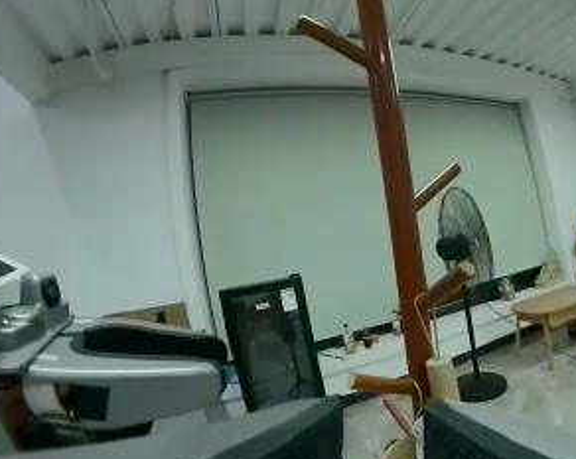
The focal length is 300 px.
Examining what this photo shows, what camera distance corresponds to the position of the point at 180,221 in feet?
6.786

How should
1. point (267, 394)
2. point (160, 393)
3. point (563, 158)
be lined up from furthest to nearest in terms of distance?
point (563, 158) → point (267, 394) → point (160, 393)

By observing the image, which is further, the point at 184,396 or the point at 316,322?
the point at 316,322

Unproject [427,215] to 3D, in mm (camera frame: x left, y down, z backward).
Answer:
(-1181, -136, -2370)

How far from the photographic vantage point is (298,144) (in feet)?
7.751

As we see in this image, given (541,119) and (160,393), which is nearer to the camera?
(160,393)

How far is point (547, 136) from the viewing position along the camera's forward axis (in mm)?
2370

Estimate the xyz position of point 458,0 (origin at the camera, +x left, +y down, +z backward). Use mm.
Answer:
(-1127, -1757, -1685)

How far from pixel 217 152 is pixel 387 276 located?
1.635 meters

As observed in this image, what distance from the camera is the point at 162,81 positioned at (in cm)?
218.5

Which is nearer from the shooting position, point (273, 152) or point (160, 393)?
point (160, 393)

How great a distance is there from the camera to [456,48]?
7.382 ft

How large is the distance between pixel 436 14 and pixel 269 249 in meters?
2.238

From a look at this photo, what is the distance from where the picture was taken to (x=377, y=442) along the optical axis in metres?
1.399

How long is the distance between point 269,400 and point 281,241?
119.8cm

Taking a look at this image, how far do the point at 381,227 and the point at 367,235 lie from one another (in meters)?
0.140

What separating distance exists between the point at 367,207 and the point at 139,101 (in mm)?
1919

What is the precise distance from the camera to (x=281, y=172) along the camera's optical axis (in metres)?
2.326

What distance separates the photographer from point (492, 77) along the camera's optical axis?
7.734 ft

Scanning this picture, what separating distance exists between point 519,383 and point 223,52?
10.447 feet

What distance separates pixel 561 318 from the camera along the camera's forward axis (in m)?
1.440

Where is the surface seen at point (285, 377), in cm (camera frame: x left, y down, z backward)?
(3.9, 67.8, -130.6)

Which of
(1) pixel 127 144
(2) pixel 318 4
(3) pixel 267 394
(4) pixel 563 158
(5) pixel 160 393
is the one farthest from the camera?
(4) pixel 563 158
